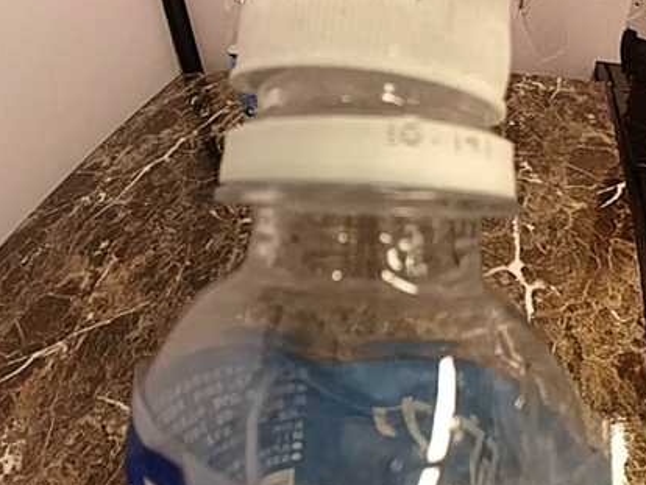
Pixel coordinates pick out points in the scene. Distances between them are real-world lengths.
Work out how far the point at column 130, row 184 is from the point at column 83, row 116.
8.0 inches.

how far away is the point at column 130, row 184 from the camera in this shot
25.2 inches.

What distance is there between the point at column 184, row 292 and the point at column 38, row 134?
15.4 inches.

Looking at this photo, is the point at column 234, row 253 farther from the camera than the point at column 604, row 3?
No.

Report the depth value at the point at column 184, row 292.
18.7 inches.

